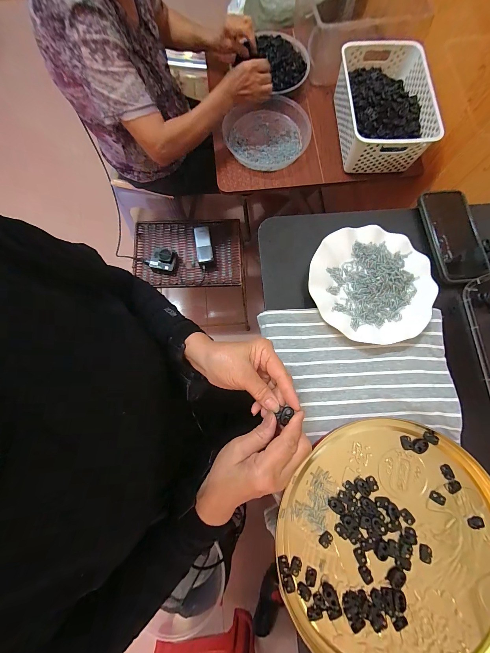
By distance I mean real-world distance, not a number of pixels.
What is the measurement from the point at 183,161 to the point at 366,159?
20.12 inches

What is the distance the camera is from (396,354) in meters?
0.377

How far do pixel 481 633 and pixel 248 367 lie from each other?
1.392ft

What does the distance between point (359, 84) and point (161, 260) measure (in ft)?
2.358

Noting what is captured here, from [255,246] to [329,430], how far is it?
1.040 m

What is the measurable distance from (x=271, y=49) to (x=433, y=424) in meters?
0.983

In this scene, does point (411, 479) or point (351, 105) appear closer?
point (411, 479)

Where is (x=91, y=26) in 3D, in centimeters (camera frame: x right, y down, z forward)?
(-29.1, -57.0, 48.2)

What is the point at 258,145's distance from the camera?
71.6cm

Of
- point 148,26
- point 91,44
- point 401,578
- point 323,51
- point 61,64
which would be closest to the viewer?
point 401,578

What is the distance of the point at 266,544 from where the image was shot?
965 millimetres

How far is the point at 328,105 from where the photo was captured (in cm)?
80.2

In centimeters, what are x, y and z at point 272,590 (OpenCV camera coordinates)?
(9.8, 93.2, 89.5)

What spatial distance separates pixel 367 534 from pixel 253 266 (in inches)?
43.85

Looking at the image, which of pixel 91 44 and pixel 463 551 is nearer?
pixel 463 551

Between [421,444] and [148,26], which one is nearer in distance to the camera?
[421,444]

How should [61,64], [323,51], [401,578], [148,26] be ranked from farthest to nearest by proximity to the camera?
1. [323,51]
2. [148,26]
3. [61,64]
4. [401,578]

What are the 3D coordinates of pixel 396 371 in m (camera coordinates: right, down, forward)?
(0.222, 0.065, 0.371)

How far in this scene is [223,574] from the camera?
1.914 feet

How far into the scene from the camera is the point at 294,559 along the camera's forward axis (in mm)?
319

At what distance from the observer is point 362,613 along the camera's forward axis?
0.303 metres

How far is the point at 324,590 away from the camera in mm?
310

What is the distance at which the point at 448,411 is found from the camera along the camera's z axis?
34.9cm
